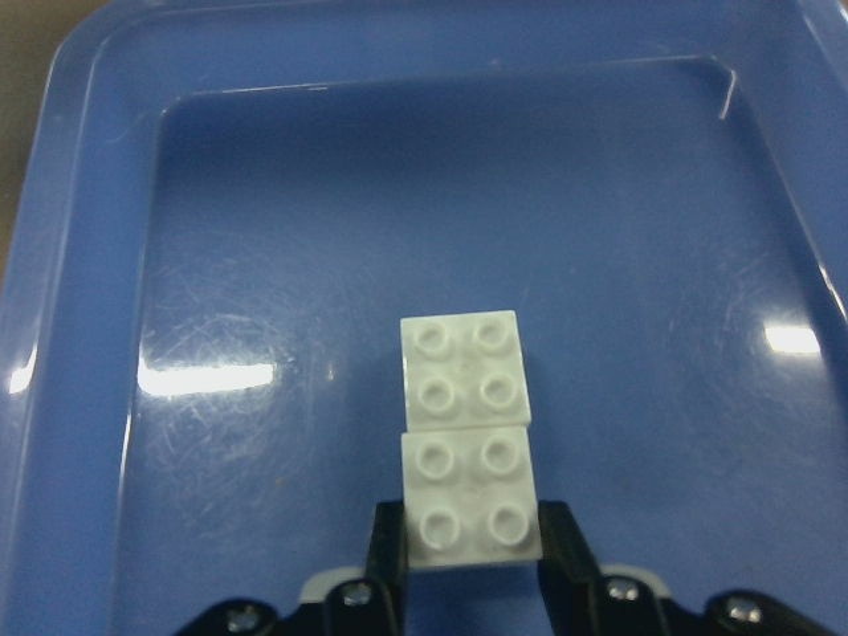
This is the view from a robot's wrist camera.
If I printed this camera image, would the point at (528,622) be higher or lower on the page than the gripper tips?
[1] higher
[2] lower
[2] lower
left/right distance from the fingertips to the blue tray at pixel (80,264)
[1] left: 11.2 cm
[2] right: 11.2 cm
[1] left: 11.2 cm
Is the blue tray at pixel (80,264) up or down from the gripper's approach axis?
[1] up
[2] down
[1] up
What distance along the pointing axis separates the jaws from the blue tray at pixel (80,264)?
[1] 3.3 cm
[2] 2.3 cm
[2] 2.3 cm
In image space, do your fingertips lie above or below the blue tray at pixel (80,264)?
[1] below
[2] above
[1] below
